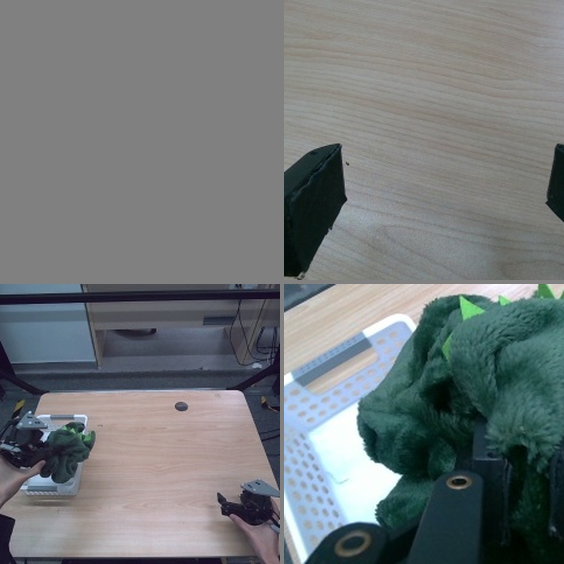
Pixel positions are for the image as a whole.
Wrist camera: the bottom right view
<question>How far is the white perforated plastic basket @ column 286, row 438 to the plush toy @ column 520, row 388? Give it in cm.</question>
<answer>30.0 cm</answer>
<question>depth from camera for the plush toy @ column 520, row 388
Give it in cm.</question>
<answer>8.0 cm</answer>
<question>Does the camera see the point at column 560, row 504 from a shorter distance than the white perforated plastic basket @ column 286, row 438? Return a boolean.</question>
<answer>true</answer>
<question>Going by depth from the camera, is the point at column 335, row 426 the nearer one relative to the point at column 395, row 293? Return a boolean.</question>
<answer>true</answer>
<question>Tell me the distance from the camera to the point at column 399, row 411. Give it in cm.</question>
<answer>14.5 cm</answer>
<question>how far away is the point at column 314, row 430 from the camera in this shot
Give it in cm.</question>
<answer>38.2 cm</answer>
